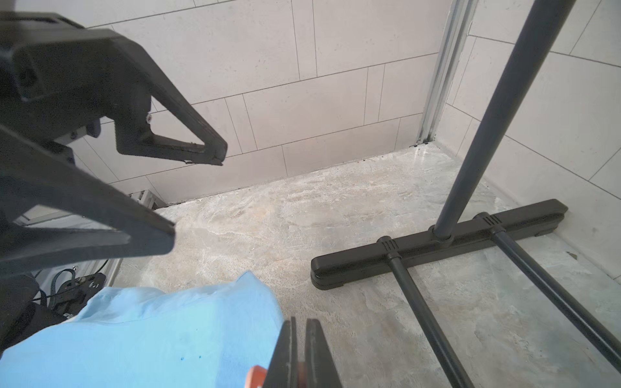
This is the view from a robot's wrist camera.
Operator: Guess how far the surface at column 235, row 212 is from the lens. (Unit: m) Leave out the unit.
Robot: 0.464
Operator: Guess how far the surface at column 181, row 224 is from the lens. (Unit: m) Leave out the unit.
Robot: 0.462
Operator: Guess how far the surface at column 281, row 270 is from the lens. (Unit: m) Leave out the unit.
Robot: 0.356
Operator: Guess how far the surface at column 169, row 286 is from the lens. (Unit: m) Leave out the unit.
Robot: 0.367
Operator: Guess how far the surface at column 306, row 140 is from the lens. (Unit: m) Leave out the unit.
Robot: 0.542
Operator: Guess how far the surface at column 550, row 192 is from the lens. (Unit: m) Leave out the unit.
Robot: 0.328
